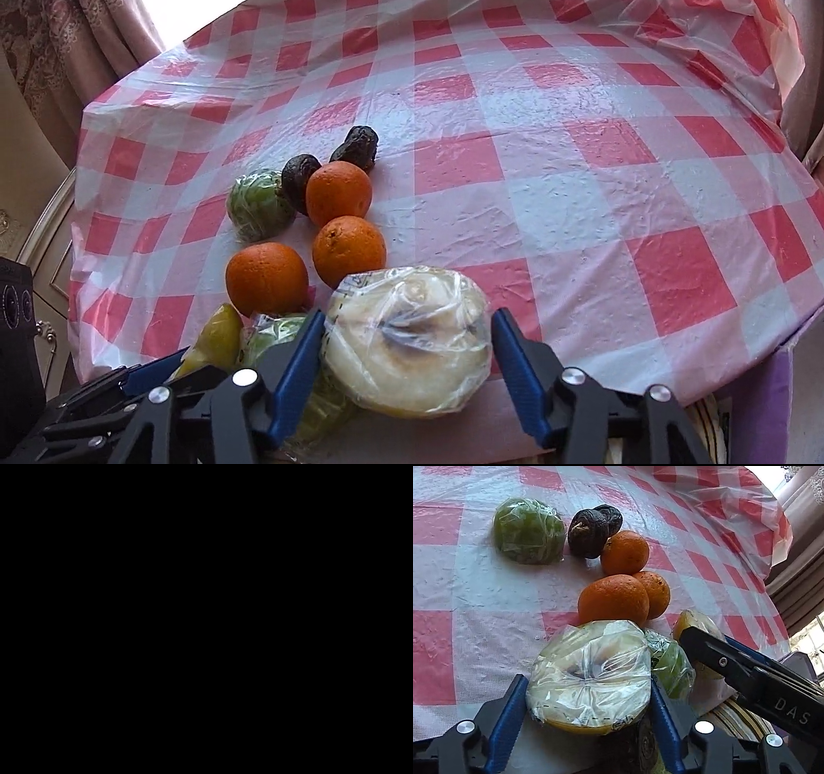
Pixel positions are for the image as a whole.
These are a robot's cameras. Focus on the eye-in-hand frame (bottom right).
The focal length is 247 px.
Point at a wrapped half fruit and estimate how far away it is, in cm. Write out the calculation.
Position in the image: (588, 673)
Opposite edges: (530, 676), (650, 676)
Size in the image = 650 - 530 = 120 px
Actual size ≈ 5.5 cm
Depth = focal length * actual size / size in the image = 247 * 5.5 / 120 = 11.3 cm
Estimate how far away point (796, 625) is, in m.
1.244
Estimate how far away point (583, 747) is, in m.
0.120
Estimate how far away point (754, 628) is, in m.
0.309
